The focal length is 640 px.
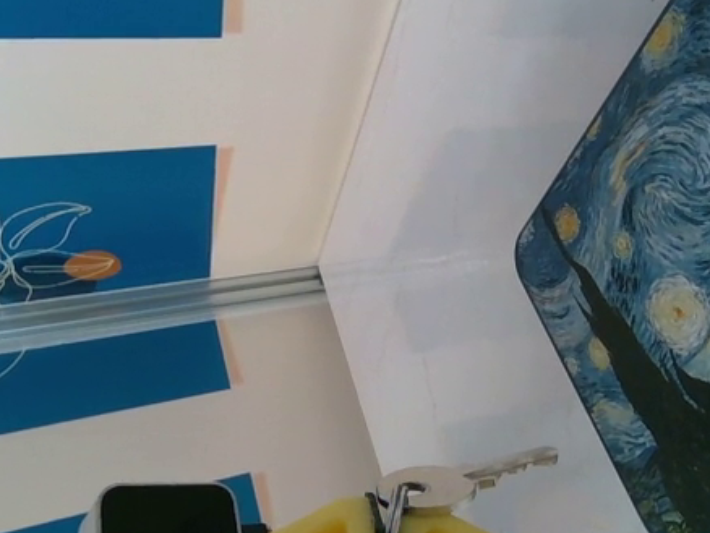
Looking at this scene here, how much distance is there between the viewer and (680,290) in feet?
0.593

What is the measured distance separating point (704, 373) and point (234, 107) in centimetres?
49.5

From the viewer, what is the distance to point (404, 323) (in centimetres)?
57.4

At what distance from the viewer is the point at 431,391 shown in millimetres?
533

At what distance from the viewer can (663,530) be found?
196 mm

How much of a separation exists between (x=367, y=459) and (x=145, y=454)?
26.1 cm

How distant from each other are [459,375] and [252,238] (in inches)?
14.72

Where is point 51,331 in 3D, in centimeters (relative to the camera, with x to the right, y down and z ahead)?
(-36.3, 7.8, 77.0)

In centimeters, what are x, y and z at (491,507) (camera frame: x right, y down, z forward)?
(10.2, 18.0, 45.8)

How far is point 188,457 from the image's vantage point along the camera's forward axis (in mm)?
733

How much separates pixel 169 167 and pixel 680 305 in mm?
538

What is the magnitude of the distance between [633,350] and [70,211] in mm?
584

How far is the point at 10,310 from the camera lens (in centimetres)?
75.1

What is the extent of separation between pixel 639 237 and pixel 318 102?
461mm

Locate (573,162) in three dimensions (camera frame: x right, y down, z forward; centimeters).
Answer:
(7.5, -3.6, 21.9)

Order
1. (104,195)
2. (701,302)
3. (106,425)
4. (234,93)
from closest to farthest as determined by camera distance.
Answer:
(701,302) → (234,93) → (104,195) → (106,425)

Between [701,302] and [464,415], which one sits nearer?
[701,302]

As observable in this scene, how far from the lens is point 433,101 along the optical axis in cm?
46.8

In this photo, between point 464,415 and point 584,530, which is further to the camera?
point 464,415

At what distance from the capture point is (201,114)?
585mm

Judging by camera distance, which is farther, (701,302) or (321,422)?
(321,422)

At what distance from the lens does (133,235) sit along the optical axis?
706mm

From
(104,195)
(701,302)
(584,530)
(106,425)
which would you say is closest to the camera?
(701,302)
